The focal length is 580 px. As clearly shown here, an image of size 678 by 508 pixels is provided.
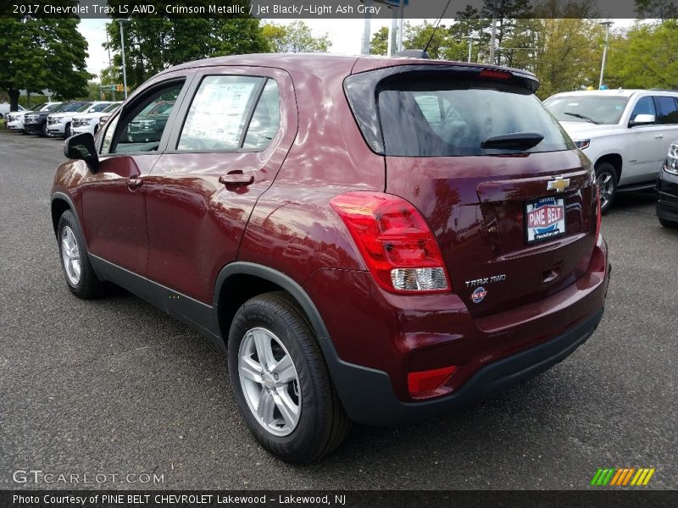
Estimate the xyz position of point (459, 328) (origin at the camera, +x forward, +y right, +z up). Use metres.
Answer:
(2.16, 0.45, -0.28)

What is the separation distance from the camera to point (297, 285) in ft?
7.61

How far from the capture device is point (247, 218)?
2.58 meters

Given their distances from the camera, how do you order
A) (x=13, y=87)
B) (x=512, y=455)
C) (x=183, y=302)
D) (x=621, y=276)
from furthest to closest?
(x=13, y=87)
(x=621, y=276)
(x=183, y=302)
(x=512, y=455)

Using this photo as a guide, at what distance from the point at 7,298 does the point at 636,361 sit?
466 centimetres

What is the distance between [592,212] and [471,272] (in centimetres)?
105

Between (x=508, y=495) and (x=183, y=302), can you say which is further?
(x=183, y=302)

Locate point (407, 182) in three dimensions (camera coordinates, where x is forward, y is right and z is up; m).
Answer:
(2.16, 0.25, 0.27)

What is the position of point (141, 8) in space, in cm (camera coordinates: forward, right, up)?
(3694, -1261, 1568)

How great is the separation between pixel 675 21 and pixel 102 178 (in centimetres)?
3457

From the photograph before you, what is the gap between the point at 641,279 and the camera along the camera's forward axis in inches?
212

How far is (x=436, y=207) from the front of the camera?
7.06 ft

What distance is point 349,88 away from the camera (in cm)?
244

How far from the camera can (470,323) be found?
7.18ft

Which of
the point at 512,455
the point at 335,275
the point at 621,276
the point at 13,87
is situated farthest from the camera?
the point at 13,87

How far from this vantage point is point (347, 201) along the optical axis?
2213 millimetres

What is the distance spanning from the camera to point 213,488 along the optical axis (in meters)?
2.45

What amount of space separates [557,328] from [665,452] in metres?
0.84

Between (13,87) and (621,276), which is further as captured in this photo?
(13,87)

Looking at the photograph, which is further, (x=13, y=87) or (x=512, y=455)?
(x=13, y=87)

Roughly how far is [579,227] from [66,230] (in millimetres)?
3877

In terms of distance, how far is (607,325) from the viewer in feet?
13.8

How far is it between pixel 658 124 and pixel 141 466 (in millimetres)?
9424
